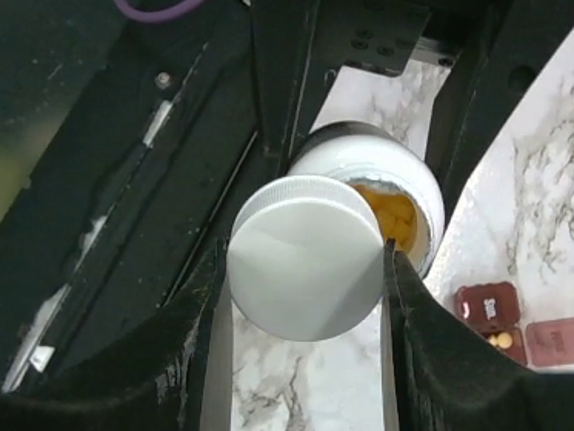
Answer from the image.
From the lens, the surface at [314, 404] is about 394 millimetres away.
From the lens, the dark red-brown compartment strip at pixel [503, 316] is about 382 millimetres away.
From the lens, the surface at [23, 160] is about 434 millimetres away.
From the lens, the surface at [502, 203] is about 426 millimetres away.
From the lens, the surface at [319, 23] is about 215 millimetres away.
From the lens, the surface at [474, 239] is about 419 millimetres away.
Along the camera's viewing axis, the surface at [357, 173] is 161 millimetres out.
